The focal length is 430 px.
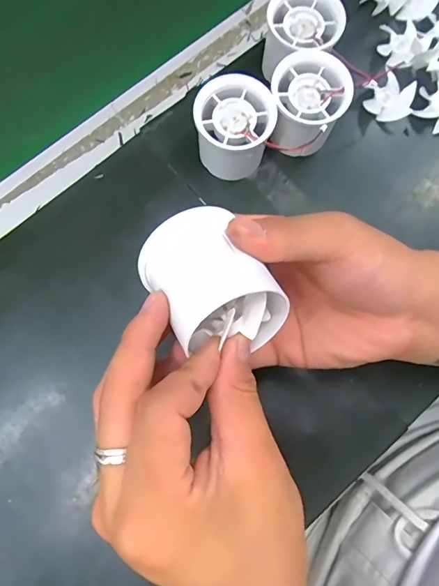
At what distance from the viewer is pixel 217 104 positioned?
30.1cm

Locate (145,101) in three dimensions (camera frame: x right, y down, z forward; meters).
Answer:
(-0.060, -0.157, 0.350)

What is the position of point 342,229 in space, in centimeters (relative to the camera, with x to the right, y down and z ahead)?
(5.9, -3.0, 20.3)

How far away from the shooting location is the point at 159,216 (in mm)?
332

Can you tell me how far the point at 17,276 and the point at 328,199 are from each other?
0.249 m

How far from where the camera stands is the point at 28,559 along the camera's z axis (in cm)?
28.0

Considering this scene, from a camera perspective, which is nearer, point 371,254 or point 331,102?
point 371,254

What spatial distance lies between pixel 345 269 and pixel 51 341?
217 millimetres

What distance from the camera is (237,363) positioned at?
18.3 cm

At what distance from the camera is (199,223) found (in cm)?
19.3

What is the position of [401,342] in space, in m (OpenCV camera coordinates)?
(0.098, 0.027, 0.230)

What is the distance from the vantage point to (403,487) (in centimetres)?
37.0

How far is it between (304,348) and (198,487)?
10.9 cm

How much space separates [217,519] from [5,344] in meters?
0.224

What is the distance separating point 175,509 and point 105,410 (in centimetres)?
4.6

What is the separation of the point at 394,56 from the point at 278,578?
378 millimetres

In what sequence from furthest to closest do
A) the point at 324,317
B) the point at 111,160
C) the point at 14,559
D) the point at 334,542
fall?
the point at 334,542 → the point at 111,160 → the point at 14,559 → the point at 324,317

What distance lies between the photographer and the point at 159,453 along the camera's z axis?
0.492ft

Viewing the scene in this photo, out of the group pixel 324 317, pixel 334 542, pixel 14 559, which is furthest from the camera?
pixel 334 542

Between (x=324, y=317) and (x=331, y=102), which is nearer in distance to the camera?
(x=324, y=317)

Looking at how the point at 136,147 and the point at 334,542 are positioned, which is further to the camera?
the point at 334,542

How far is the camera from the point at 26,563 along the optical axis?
280mm

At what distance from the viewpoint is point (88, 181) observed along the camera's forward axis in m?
0.332
